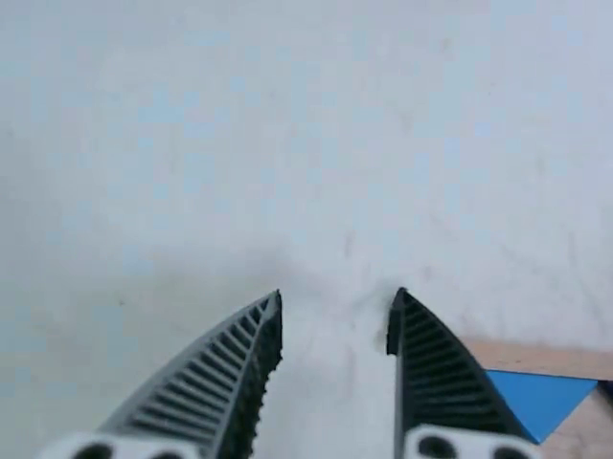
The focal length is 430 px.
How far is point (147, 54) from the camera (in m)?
0.19
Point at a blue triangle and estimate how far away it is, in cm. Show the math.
Position in the image: (541, 401)
Edge pixels: (535, 441), (541, 375)
Apparent size = √((541 − 535)² + (441 − 375)²) = 66 px
Physical size ≈ 2.3 cm
Distance from the camera = focal length × physical size / apparent size = 430 × 2.3 / 66 = 15.0 cm
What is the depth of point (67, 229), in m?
0.17
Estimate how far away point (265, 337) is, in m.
0.11
